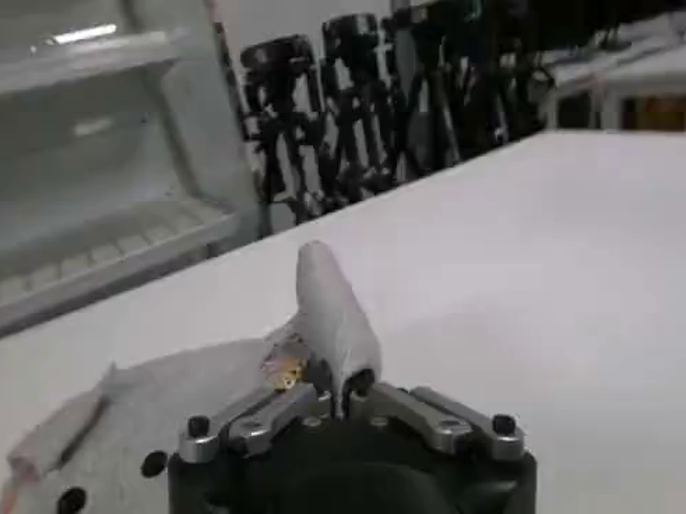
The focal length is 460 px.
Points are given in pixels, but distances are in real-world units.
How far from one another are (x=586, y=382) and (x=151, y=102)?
1.19 metres

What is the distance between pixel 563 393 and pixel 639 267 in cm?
18.2

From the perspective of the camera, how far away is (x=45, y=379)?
15.93 inches

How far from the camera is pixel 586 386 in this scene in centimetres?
28.9

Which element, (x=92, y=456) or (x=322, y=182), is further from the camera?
(x=322, y=182)

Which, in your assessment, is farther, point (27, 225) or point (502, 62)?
point (502, 62)

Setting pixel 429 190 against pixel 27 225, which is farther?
pixel 27 225

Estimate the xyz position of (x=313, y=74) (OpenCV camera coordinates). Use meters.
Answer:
(-0.066, -0.401, 1.017)

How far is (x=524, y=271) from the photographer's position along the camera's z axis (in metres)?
0.43

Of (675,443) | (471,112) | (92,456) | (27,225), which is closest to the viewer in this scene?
(675,443)

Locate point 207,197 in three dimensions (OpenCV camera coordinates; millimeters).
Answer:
(-345, -150, 1149)

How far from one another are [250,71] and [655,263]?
3.427ft

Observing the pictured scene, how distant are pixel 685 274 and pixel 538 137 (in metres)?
0.53

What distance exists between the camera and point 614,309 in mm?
354

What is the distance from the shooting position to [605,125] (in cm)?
145.4

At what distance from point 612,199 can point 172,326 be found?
507 mm

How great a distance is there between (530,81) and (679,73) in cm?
37.7

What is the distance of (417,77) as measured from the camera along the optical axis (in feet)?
4.76

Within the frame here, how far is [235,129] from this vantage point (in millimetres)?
847

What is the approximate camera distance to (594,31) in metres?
1.79

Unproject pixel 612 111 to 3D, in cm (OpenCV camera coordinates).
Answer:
(79.3, -43.1, 142.2)

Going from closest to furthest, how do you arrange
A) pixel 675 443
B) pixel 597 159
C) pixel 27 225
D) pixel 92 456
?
pixel 675 443, pixel 92 456, pixel 597 159, pixel 27 225

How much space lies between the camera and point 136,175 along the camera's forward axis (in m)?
1.19
